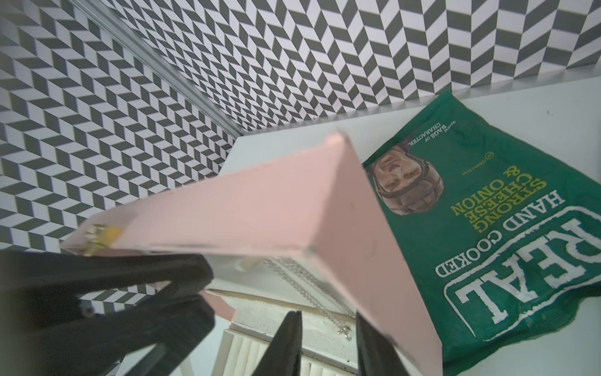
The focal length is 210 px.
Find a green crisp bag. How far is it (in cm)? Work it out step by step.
Location: (487, 227)
Edge pixels: (451, 94), (542, 335)
Apparent size = √((542 - 451)² + (335 - 94)²) = 258 px
Real size ≈ 28.0 cm
Distance from the camera = focal length · real size / apparent size = 210 · 28.0 / 258 = 22.8 cm
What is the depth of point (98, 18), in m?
0.42
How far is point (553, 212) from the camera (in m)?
0.19
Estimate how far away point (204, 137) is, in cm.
62.0
